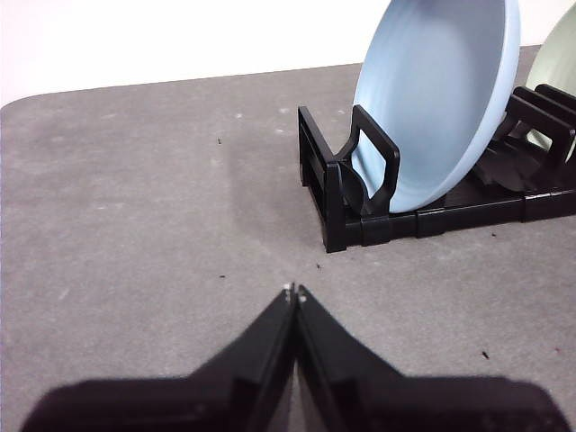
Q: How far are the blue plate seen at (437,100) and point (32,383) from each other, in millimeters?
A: 342
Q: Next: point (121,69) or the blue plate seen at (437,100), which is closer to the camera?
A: blue plate seen at (437,100)
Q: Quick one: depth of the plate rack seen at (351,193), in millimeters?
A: 361
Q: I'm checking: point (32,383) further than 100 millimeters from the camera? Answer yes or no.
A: Yes
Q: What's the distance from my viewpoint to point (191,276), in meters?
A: 0.312
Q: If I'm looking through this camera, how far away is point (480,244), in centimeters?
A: 32.7
